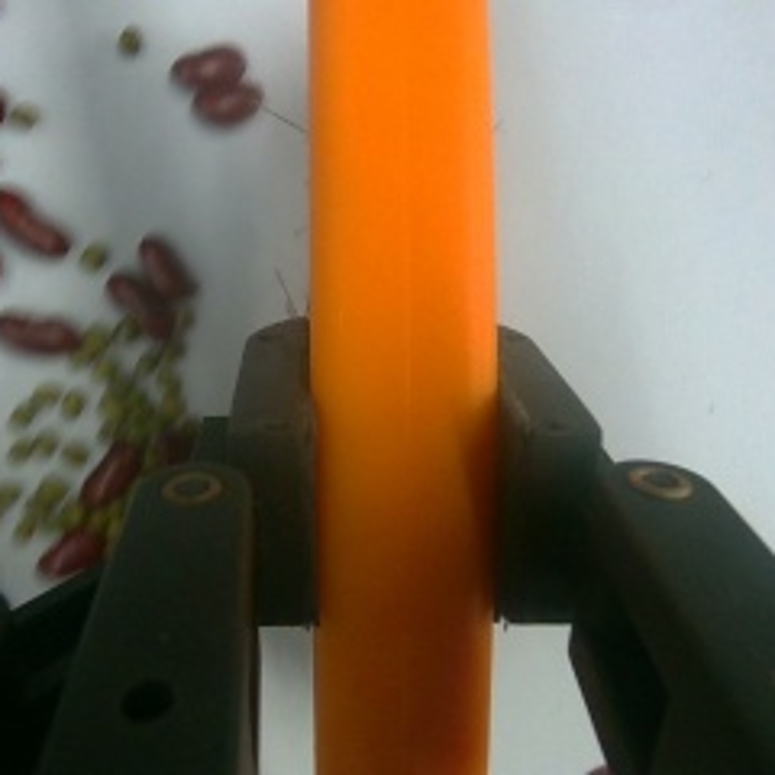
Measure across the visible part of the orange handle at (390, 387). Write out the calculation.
Real span ≈ 1.8 cm
Edges: (314, 387), (495, 387)
Span in pixels = 495 - 314 = 181 px
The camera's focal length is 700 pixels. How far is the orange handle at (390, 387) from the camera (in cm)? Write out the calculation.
Depth = focal length · real span / span in pixels = 700 · 1.8 / 181 = 7.0 cm
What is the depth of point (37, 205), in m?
0.139
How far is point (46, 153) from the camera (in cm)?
14.0
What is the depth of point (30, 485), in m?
0.139
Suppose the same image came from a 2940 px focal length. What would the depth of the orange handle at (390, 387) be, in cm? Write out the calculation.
Depth = focal length · real span / span in pixels = 2940 · 1.8 / 181 = 29.2 cm
